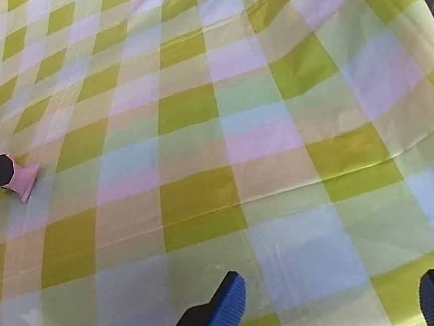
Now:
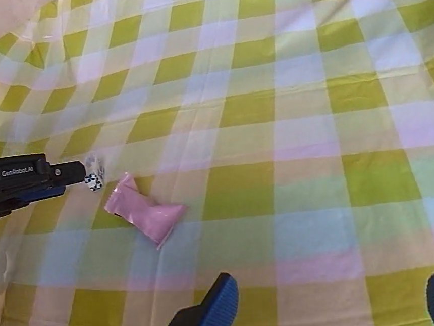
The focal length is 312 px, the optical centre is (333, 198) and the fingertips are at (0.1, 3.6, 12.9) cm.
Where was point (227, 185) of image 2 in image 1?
[74, 143]
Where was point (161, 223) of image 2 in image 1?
[26, 181]
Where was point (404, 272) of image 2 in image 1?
[191, 177]
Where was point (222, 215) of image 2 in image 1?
[68, 165]
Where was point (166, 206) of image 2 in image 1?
[29, 168]
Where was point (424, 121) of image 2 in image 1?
[235, 56]
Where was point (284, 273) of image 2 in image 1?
[102, 195]
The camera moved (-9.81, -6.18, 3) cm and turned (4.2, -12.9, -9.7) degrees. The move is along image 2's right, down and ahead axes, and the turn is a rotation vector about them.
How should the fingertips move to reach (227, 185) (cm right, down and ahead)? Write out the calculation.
In image 1: (74, 143)
Lens distortion: too large to triangulate
Depth by eye ≈ 24.7 cm
Right of the camera ≈ -8.7 cm
Down from the camera ≈ -1.1 cm
Offset = (right, down, depth) − fingertips = (-8.7, -1.1, 24.7) − (0.1, 3.6, 12.9) = (-8.8, -4.7, 11.8) cm
If I closed now, would that point be between the fingertips? no
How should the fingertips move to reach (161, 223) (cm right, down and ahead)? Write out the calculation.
In image 1: (26, 181)
Lens distortion: too large to triangulate
Depth by eye ≈ 20.8 cm
Right of the camera ≈ -12.9 cm
Down from the camera ≈ 1.8 cm
Offset = (right, down, depth) − fingertips = (-12.9, 1.8, 20.8) − (0.1, 3.6, 12.9) = (-13.0, -1.8, 7.9) cm
If I closed now, would that point be between the fingertips? no
